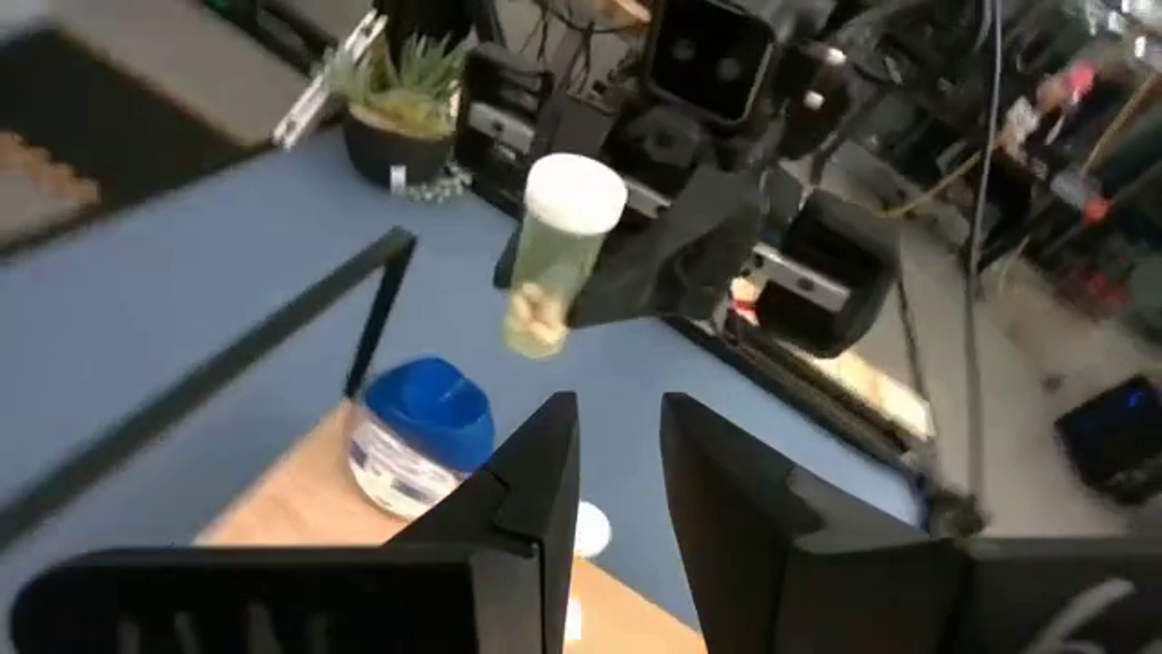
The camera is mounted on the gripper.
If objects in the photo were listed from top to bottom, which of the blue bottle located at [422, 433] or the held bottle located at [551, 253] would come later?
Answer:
the blue bottle
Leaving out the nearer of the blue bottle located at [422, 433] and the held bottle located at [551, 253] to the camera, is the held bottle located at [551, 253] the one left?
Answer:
no
